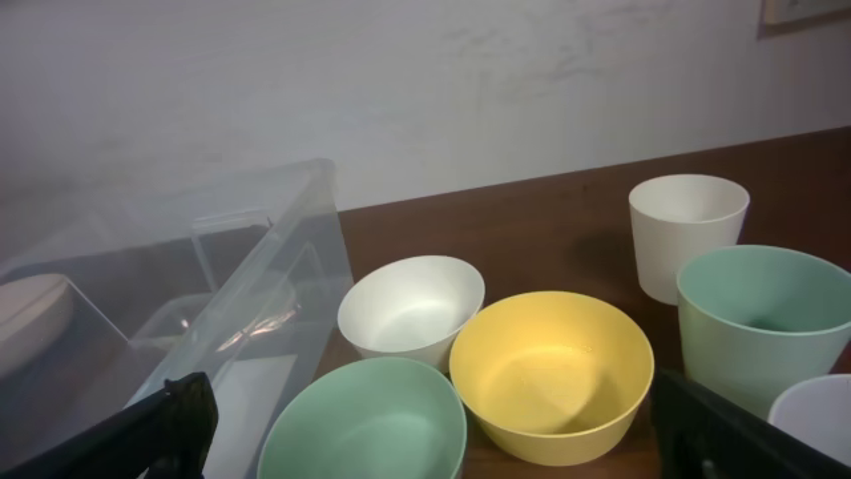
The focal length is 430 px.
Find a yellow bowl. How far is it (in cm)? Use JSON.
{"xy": [551, 359], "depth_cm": 31.5}
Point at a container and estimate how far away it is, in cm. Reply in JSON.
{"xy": [763, 293], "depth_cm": 25.6}
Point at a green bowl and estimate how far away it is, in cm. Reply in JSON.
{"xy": [374, 425], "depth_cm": 29.7}
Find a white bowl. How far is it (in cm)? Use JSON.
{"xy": [408, 306], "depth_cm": 40.3}
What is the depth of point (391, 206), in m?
0.628
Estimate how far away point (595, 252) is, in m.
0.427
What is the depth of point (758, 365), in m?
0.206
